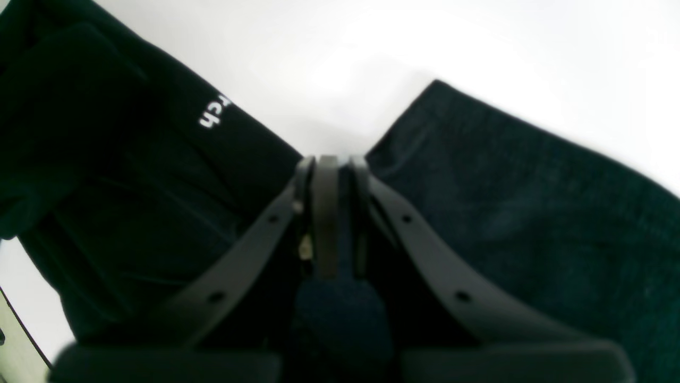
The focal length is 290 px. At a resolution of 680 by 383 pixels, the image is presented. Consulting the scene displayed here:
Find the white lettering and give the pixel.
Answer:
(212, 112)

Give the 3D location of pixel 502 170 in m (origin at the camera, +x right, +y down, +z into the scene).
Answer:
(0.096, -0.013, 0.174)

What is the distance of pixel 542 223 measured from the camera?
167 millimetres

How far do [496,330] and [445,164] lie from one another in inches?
5.60

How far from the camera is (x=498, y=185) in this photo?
0.568 feet

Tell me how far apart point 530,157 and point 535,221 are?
3.7 centimetres

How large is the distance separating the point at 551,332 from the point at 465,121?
150mm

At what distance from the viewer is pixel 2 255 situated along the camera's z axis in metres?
0.215

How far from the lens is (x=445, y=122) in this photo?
180 mm

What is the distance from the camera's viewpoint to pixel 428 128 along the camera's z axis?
18.2 centimetres

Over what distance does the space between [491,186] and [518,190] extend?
0.015 metres

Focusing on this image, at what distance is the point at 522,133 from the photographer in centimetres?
16.9

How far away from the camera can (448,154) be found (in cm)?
18.1

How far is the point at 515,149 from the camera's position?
171mm

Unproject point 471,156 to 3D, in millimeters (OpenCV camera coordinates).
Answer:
(80, -22, 178)
